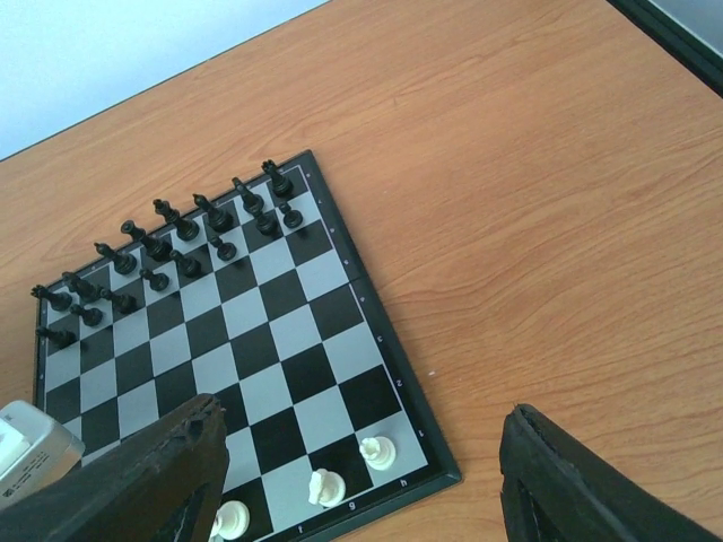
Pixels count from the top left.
How far back from the lens is the spot at pixel 228,158 (millimetres)? No need to be exact. Answer in JSON.
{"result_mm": 433}

Which is nearest the camera out of the spot at pixel 526,283 and the spot at pixel 72,272? Answer in JSON.
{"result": "spot at pixel 526,283"}

How much distance separates the camera from the spot at pixel 616,204 (millimetres)? No need to be exact. Answer in JSON.
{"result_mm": 300}

If I'm looking through this camera, how far away is the spot at pixel 681,370 (millimetres)? No need to be exact. Answer in JSON.
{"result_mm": 244}

I want to know how far the spot at pixel 472,466 is from the camera. I need it in millimetres. No need to be exact. Answer in JSON.
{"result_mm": 251}

Find the distance between the spot at pixel 131,55 and the camera. I need it in millimetres. No need to be exact. Answer in JSON.
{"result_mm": 527}

Can you measure the spot at pixel 681,370 to the spot at pixel 228,158 (millimetres)? No need to be exact. Answer in JSON.
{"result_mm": 398}

How far is it from the spot at pixel 526,283 over to the spot at pixel 72,272 (millimetres)? No need to be exact. Answer in JSON.
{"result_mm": 390}

